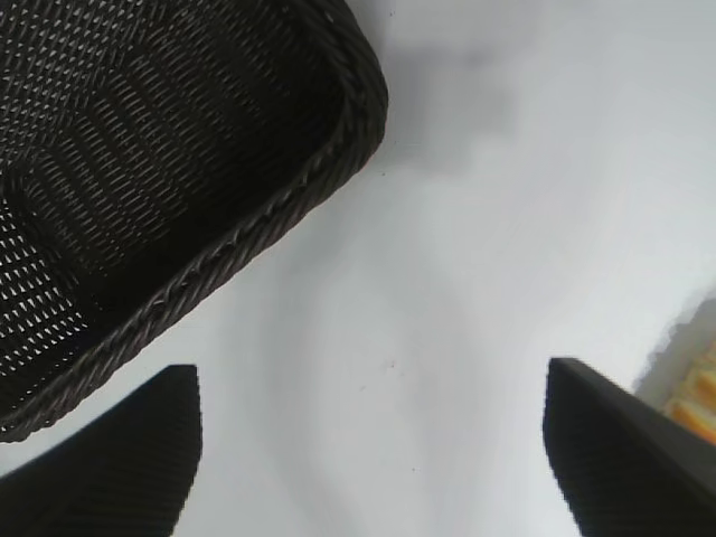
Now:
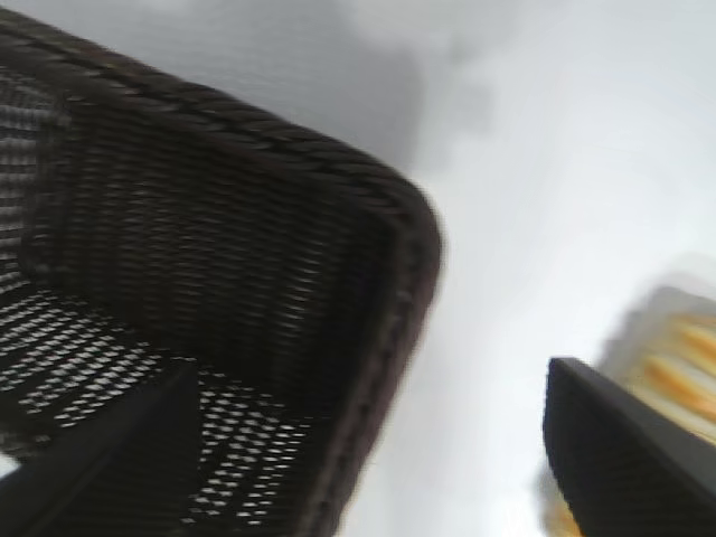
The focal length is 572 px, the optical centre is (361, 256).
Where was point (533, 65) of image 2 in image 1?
out of view
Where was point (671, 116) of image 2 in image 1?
out of view
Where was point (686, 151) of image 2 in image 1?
out of view
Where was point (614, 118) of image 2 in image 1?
out of view
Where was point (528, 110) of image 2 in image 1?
out of view
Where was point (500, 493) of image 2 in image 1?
out of view
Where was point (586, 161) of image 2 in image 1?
out of view
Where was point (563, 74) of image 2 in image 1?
out of view
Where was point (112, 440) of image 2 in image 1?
on the gripper
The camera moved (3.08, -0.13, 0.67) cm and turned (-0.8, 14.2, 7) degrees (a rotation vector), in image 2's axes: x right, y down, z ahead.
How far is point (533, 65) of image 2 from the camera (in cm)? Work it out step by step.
Match in image 1: out of view, so can't triangulate
Depth by eye ~ 28.6 cm
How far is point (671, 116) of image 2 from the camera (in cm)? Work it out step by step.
Match in image 1: out of view, so can't triangulate
Depth by eye ~ 28.6 cm
